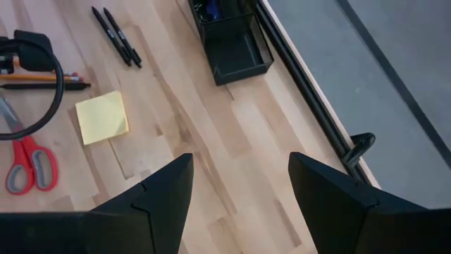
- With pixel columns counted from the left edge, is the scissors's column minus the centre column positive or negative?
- negative
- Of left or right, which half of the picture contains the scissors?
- left
